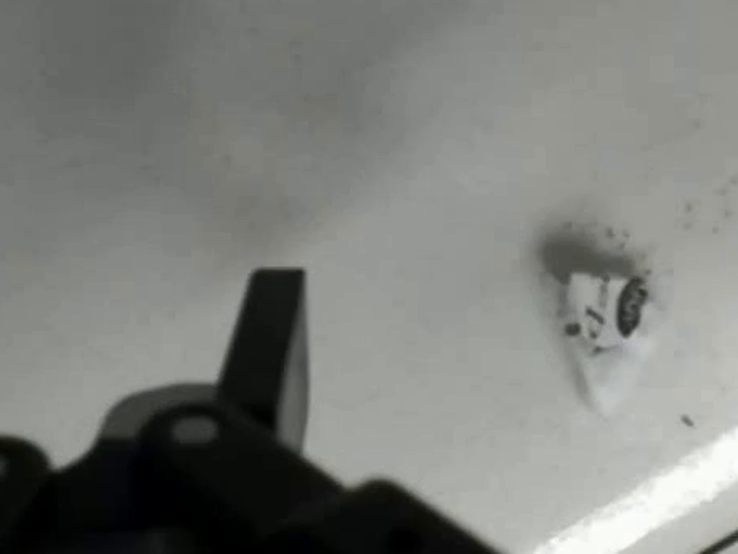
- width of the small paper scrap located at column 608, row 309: 1.3 cm
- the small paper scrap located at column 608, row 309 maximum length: 2.2 cm
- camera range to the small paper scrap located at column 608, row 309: 18.2 cm
